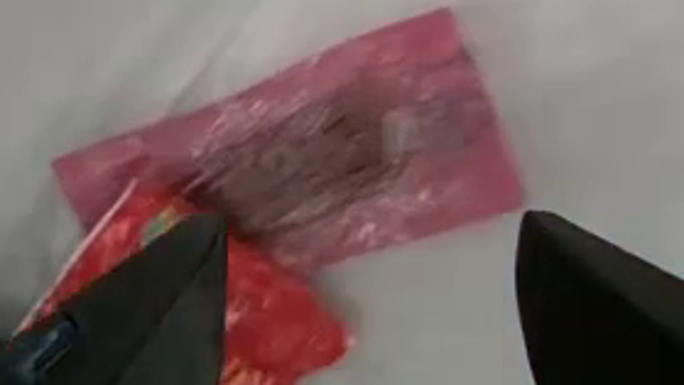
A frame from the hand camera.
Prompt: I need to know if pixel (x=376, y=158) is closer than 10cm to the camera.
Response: No

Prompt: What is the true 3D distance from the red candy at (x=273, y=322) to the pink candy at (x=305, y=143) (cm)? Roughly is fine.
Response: 5cm

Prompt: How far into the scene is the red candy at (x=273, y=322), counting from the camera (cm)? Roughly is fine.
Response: 20cm

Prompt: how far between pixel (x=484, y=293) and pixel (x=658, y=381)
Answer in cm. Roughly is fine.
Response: 13cm

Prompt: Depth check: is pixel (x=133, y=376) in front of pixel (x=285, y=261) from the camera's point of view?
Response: Yes

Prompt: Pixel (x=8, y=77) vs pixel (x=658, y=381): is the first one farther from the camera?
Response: Yes

